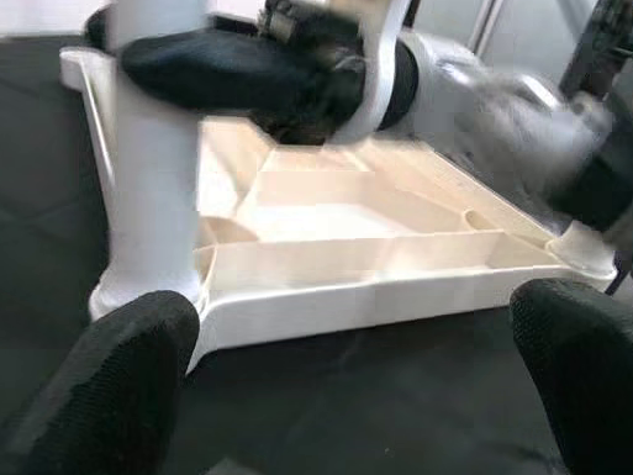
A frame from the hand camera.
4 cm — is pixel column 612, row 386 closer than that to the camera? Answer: no
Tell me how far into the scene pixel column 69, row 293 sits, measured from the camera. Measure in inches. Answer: 11.4
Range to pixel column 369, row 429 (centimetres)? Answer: 26.0
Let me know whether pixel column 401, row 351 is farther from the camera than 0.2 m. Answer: yes
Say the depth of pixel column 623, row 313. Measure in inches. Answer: 3.0
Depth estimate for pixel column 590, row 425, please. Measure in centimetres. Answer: 7.6
